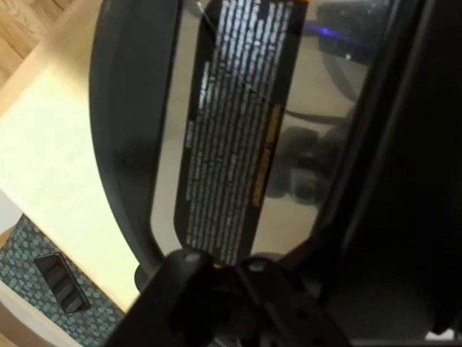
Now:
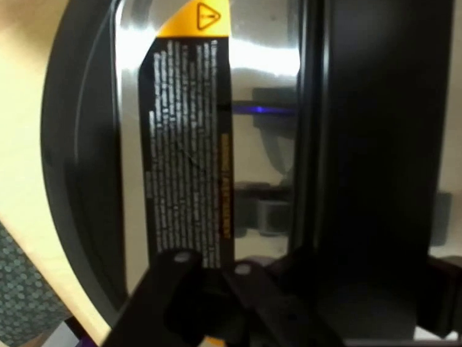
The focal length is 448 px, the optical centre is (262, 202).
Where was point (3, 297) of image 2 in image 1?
[96, 321]
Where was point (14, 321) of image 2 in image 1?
hidden
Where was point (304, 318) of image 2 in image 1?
on the gripper
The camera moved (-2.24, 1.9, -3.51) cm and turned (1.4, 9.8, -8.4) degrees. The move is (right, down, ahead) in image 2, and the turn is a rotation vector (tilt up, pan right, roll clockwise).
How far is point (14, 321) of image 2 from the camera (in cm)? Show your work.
Same point in image 1: hidden, so can't triangulate
Depth: about 100.3 cm
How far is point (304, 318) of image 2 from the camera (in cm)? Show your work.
Same point in image 1: it moves with the camera, so can't triangulate
Depth: about 9.4 cm
